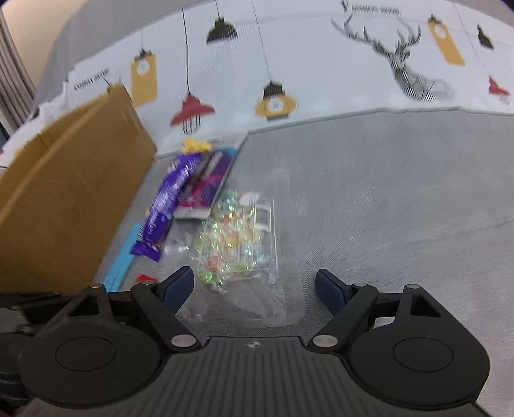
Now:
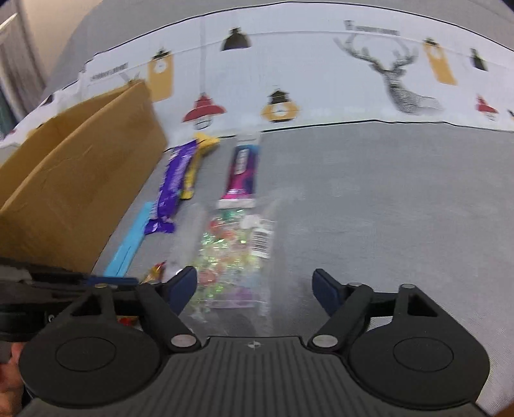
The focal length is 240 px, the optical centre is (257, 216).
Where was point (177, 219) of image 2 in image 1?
[166, 243]
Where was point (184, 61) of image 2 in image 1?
[168, 59]
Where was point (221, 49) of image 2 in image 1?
[206, 42]
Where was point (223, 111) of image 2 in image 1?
[212, 110]
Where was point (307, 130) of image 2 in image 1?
[306, 127]
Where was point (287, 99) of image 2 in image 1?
[282, 92]
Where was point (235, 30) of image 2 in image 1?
[221, 21]
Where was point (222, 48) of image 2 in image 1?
[207, 42]
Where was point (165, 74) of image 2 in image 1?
[148, 75]
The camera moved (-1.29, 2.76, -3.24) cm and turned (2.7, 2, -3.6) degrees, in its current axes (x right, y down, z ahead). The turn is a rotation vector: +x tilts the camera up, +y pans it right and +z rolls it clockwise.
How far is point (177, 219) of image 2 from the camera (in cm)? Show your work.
Match in image 1: (166, 243)
Lens distortion: too large to triangulate
Depth ~ 25.7 cm
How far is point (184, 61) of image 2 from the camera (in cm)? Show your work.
Match in image 1: (168, 59)
Lens distortion: too large to triangulate
Depth ~ 39.0 cm
